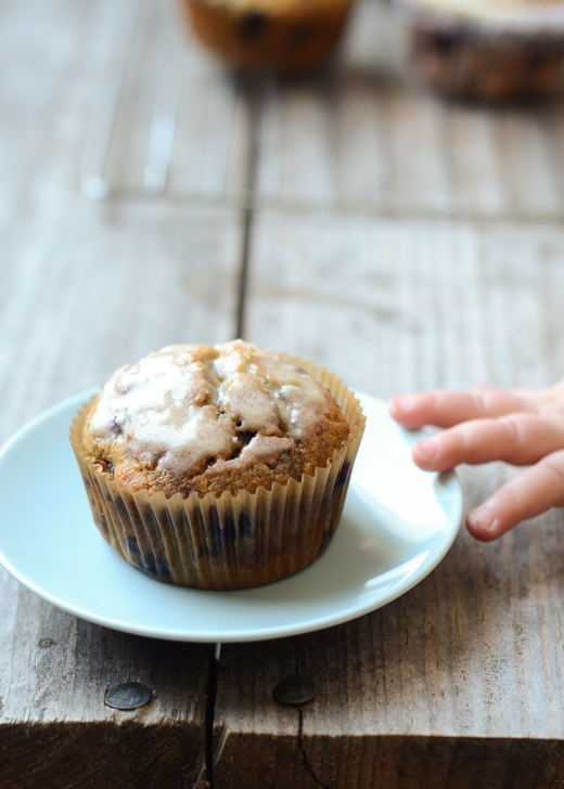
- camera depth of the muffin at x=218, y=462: 11.2 inches
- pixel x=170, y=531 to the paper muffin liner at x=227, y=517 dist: 0.6 inches
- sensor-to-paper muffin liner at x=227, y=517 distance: 11.2 inches
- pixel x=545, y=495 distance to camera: 12.6 inches
